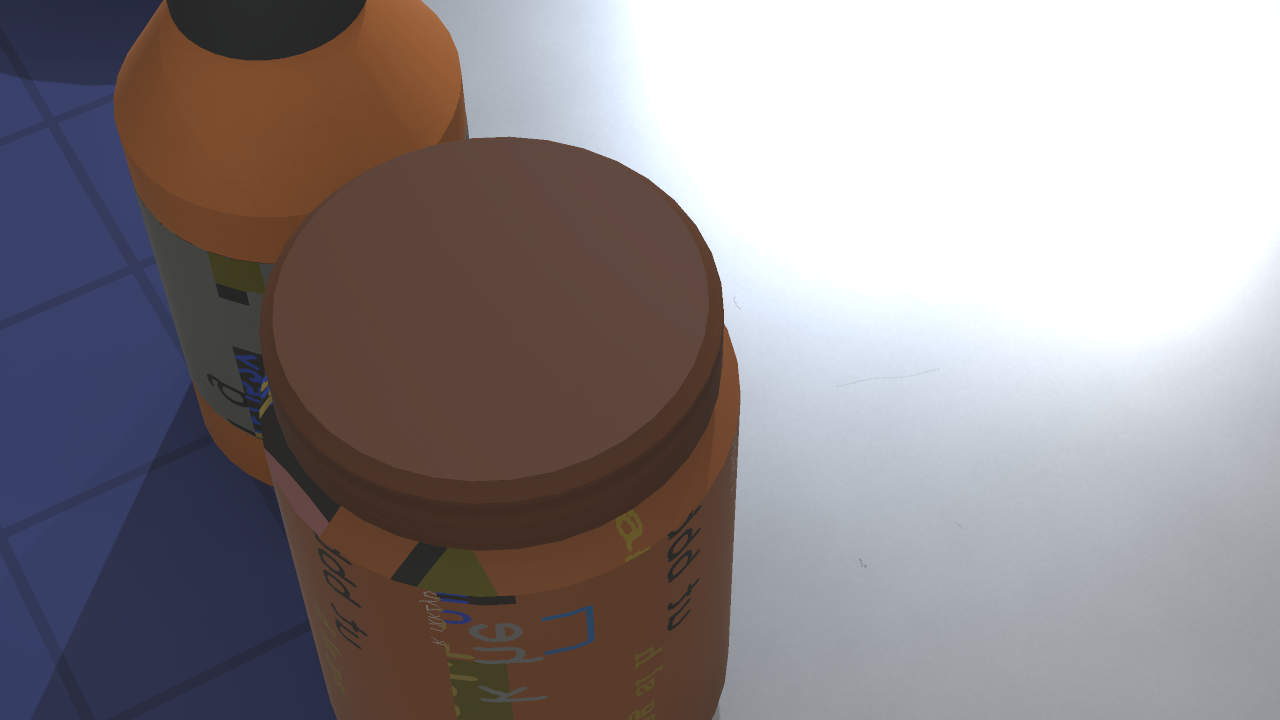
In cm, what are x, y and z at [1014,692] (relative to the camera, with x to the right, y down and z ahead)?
(6.2, 5.5, 36.0)

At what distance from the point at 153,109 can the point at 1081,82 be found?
0.663 feet

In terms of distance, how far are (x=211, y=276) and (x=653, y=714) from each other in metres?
0.096

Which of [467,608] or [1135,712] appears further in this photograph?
[1135,712]

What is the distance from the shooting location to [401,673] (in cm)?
30.4

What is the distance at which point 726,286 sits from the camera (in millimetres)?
412

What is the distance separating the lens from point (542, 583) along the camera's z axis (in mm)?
281

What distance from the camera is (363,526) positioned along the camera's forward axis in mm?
283

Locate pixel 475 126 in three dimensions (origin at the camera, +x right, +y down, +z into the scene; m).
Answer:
(-0.033, -0.047, 0.437)

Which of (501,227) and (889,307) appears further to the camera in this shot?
(889,307)

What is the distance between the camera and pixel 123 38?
45.2 centimetres

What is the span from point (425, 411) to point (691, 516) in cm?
4.0

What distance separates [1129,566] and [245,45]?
174mm

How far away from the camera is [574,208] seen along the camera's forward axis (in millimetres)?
294

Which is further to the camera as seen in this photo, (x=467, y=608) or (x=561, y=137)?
(x=561, y=137)

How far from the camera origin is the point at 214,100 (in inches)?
12.51

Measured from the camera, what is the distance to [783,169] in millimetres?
430
